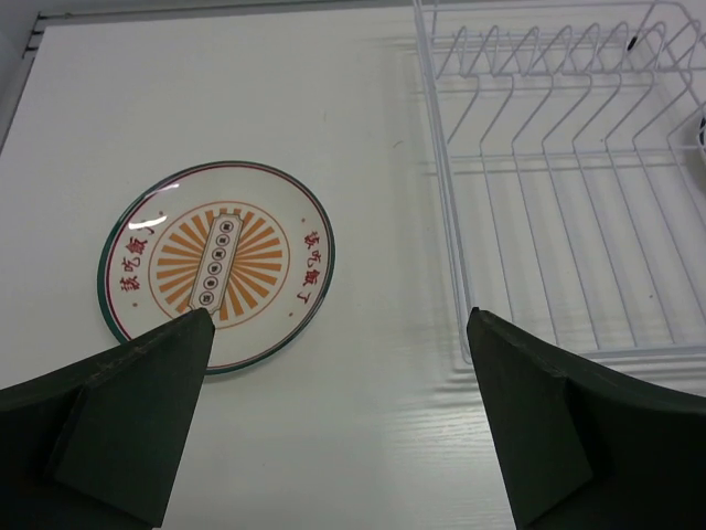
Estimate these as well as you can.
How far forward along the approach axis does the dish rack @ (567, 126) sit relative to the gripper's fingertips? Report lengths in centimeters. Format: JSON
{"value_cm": 32.0}
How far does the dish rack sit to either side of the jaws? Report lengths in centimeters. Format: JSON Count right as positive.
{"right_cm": 23.2}
